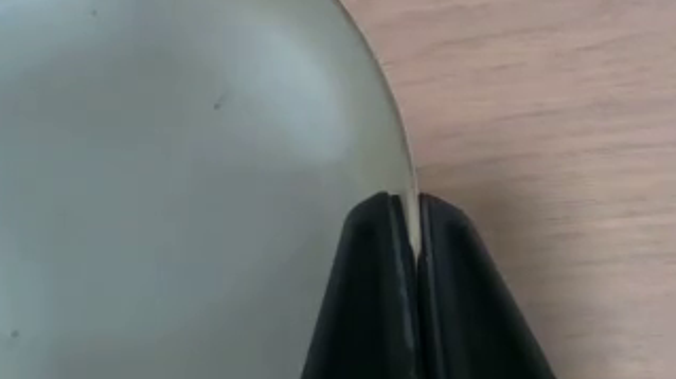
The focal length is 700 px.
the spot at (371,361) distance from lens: 9.0 cm
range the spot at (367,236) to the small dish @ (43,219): 8.7 cm
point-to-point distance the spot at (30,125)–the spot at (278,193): 6.1 cm
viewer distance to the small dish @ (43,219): 15.9 cm
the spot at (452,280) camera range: 9.8 cm
